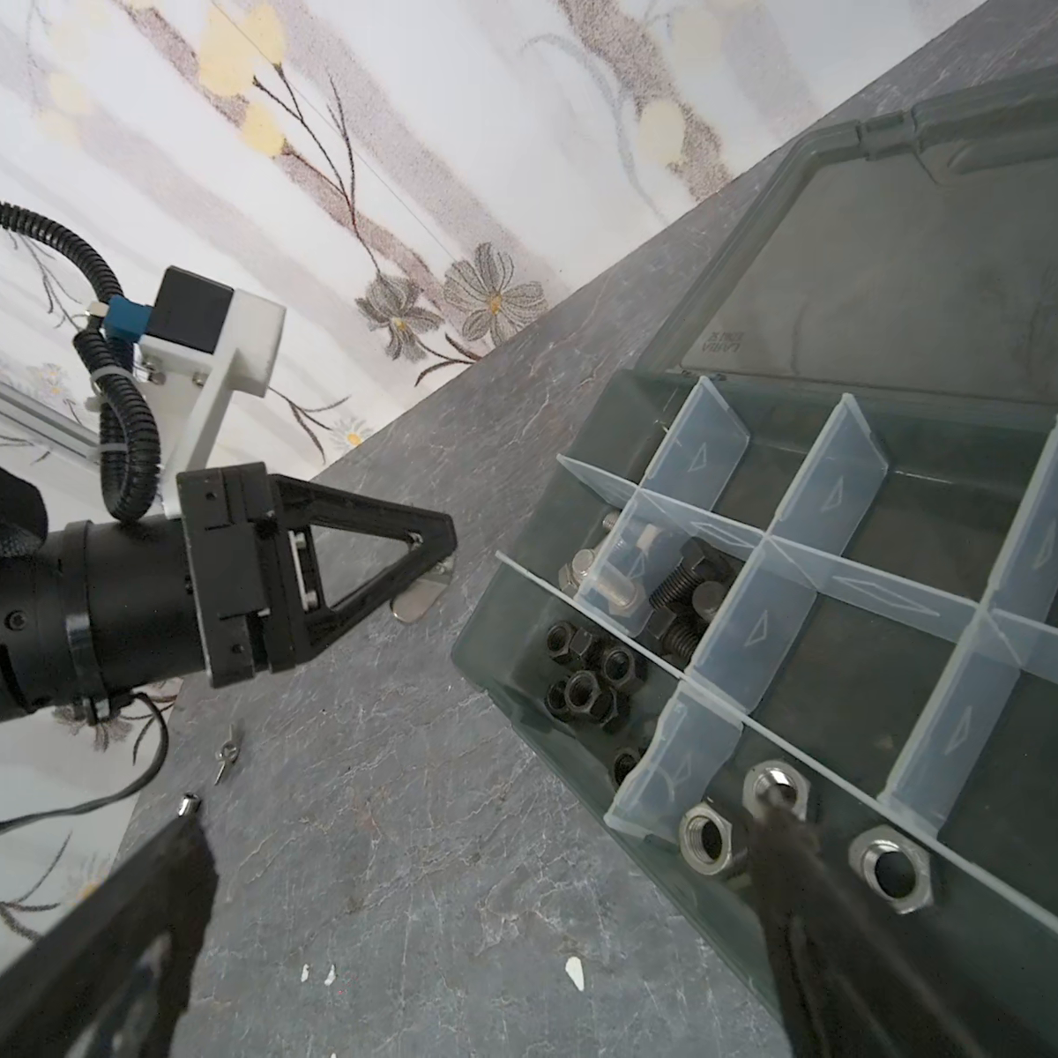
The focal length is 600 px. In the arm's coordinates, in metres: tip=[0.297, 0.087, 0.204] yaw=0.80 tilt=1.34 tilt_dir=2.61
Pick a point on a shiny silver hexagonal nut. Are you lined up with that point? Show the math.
Shiny silver hexagonal nut: pixel (889, 861)
Where the gripper would land, going straight down: (893, 986)
Offset right in the picture ≈ 0.015 m
Offset up in the picture ≈ 0.030 m
Picture right, in the arm's axes = (cos(yaw), sin(yaw)) = (cos(0.80), sin(0.80)) = (0.697, 0.717)
Picture up, in the arm's axes = (-sin(yaw), cos(yaw)) = (-0.717, 0.697)
Move = offset right * picture right + offset up * picture up = 0.015 * (0.697, 0.717) + 0.030 * (-0.717, 0.697) = (-0.011, 0.032) m
Goal = tip + move = (0.297, 0.087) + (-0.011, 0.032) = (0.286, 0.119) m
Length of the move = sqrt((-0.011)^2 + 0.032^2) = 0.034 m
Lined up (within 0.02 m)? 0.034 >= 0.02, so no
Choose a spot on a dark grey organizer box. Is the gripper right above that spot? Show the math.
Dark grey organizer box: pixel (1006, 633)
Where the gripper would land, going straight down: (893, 986)
Offset right in the picture ≈ 0.079 m
Offset up in the picture ≈ 0.070 m
Picture right, in the arm's axes = (cos(yaw), sin(yaw)) = (cos(0.80), sin(0.80)) = (0.697, 0.717)
Picture up, in the arm's axes = (-sin(yaw), cos(yaw)) = (-0.717, 0.697)
Move = offset right * picture right + offset up * picture up = 0.079 * (0.697, 0.717) + 0.070 * (-0.717, 0.697) = (0.005, 0.105) m
Goal = tip + move = (0.297, 0.087) + (0.005, 0.105) = (0.302, 0.192) m
Length of the move = sqrt(0.005^2 + 0.105^2) = 0.105 m
Lined up (within 0.02 m)? 0.105 >= 0.02, so no
